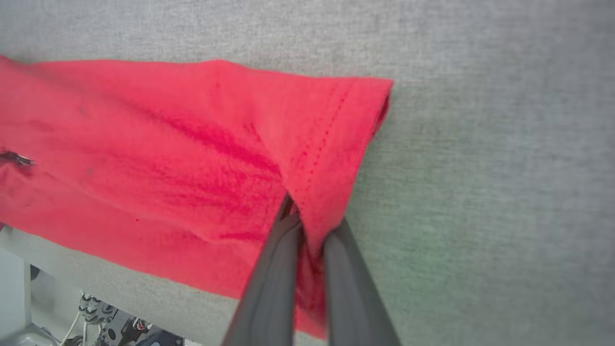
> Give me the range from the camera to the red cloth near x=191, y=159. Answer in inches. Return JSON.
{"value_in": 5.1}
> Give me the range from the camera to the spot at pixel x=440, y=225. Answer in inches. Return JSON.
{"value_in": 3.9}
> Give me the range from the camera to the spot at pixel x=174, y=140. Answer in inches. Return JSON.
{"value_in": 5.1}
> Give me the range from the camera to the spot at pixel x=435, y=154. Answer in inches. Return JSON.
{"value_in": 3.8}
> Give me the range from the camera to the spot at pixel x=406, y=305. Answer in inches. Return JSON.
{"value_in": 4.3}
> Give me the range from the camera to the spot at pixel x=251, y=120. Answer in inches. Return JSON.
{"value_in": 4.3}
